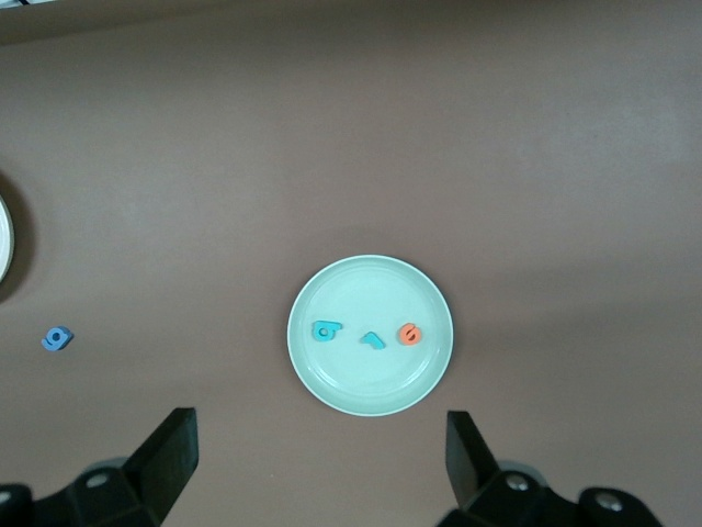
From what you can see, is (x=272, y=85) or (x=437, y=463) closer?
(x=272, y=85)

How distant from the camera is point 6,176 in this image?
0.530 meters

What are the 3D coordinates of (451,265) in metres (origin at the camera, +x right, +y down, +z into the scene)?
(0.121, 0.000, 0.525)

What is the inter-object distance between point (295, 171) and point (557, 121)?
0.322 m

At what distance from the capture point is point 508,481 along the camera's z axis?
10.5cm

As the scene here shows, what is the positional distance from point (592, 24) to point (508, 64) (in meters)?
0.107

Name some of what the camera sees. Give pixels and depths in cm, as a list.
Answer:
- green plate (370, 288): 52.6 cm

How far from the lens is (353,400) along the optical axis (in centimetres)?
53.4

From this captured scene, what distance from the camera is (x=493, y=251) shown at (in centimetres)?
52.3

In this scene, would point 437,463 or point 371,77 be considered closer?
point 371,77

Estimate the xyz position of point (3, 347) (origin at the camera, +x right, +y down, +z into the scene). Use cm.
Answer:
(-45.9, 10.8, 55.1)

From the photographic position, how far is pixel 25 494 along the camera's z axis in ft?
0.392

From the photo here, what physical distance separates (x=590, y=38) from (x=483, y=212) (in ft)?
0.780

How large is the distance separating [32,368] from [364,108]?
0.545 m

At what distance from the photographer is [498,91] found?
1.657ft

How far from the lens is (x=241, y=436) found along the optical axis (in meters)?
0.553

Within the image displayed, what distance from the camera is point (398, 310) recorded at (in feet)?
1.733
